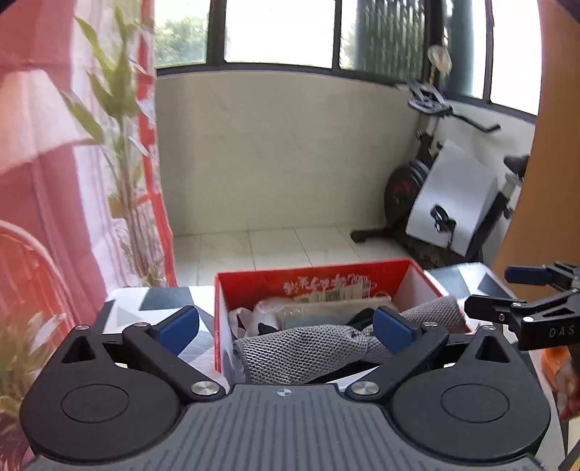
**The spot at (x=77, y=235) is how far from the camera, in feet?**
I'd estimate 1.2 ft.

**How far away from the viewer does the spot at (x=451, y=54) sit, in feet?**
About 4.2 ft from the camera.

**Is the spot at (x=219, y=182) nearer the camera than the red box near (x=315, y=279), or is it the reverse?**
The red box near (x=315, y=279) sits closer.

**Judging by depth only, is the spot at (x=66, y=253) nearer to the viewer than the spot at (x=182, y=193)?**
Yes.

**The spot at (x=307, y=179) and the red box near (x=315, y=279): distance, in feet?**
Around 4.5 ft, point to point.

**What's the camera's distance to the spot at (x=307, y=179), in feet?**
5.5 ft, roughly.

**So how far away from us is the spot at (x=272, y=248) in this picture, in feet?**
5.3 ft from the camera.

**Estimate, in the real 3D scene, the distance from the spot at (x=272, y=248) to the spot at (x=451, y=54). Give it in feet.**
Roughly 6.2 ft in a straight line.

